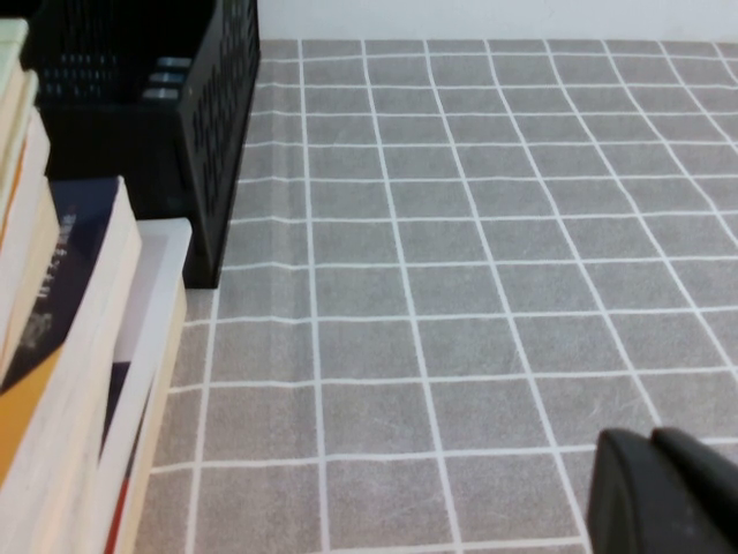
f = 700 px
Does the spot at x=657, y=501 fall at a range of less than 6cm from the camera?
No.

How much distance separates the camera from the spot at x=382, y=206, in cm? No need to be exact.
40

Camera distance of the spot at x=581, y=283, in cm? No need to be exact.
37

